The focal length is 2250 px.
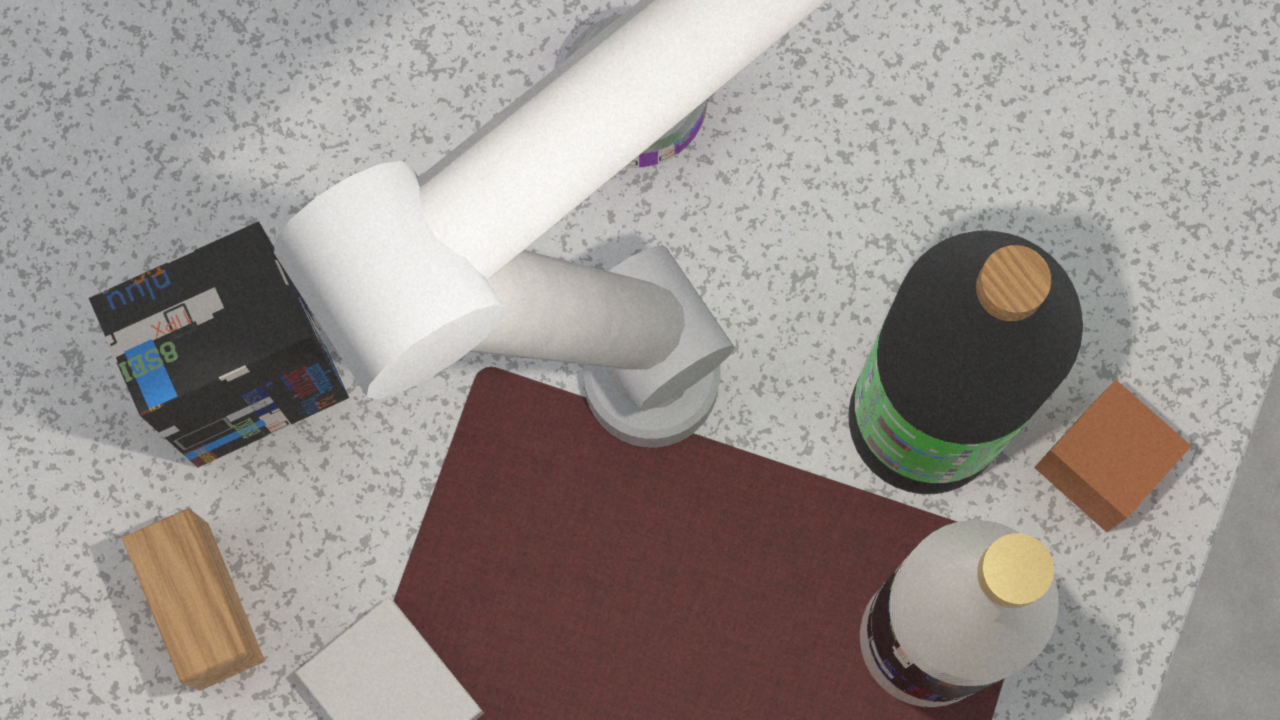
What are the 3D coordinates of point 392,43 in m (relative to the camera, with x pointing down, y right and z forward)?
(-0.186, -0.145, 1.323)

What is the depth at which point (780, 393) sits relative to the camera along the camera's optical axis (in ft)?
4.19

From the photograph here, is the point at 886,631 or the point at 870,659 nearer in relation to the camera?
the point at 886,631

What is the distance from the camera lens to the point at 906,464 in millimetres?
1198

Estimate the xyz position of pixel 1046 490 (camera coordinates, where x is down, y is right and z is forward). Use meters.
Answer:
(0.073, 0.228, 1.266)

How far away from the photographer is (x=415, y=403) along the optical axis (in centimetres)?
127.6

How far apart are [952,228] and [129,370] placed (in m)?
0.48

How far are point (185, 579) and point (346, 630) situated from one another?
0.09m

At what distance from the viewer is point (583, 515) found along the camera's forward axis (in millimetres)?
1261

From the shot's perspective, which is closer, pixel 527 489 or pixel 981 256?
pixel 981 256

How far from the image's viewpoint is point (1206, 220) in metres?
1.30

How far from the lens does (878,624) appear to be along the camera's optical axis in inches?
45.31

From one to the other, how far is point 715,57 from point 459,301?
0.14 m

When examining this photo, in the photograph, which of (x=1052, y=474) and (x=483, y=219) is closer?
(x=483, y=219)

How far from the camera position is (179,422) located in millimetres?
1163

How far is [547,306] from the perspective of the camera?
0.91 meters

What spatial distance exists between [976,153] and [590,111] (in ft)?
1.79
